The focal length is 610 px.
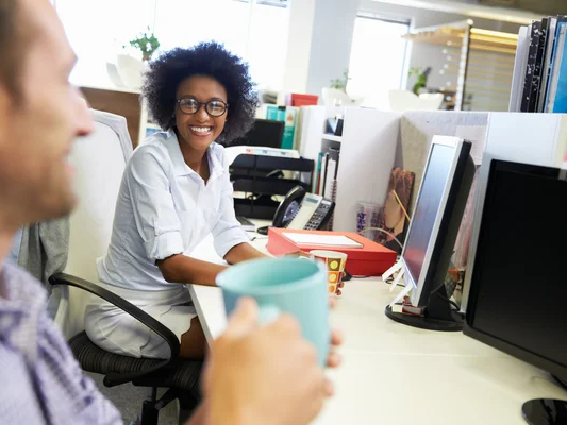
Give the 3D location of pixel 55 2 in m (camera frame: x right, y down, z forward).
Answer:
(-2.37, -2.19, 6.33)

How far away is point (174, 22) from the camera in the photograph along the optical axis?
724 cm

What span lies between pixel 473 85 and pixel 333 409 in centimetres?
729

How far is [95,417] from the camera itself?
1.98ft

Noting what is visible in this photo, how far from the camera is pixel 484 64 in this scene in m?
7.65

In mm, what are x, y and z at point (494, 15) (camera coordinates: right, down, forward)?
(2832, -2653, 8195)

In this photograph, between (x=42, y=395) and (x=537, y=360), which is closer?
(x=42, y=395)

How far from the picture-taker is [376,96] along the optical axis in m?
8.35

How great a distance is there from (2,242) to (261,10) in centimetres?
746

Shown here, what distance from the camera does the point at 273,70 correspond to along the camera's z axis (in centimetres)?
762

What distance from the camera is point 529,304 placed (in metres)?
1.10

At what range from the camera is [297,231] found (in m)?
2.11

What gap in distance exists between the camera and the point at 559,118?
4.30ft

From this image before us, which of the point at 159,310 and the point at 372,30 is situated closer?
the point at 159,310

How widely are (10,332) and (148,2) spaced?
723 cm

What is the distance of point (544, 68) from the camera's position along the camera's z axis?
1512mm

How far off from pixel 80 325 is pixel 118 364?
0.93 feet

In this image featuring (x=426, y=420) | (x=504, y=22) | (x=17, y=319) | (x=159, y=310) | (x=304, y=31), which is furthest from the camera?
(x=504, y=22)

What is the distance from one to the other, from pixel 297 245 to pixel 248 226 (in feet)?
2.64

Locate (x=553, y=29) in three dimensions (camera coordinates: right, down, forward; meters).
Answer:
(0.65, -0.44, 1.47)

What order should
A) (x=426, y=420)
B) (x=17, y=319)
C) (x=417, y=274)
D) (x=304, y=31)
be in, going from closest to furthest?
(x=17, y=319) → (x=426, y=420) → (x=417, y=274) → (x=304, y=31)

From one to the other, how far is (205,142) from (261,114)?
5.71 feet

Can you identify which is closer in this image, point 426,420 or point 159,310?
point 426,420
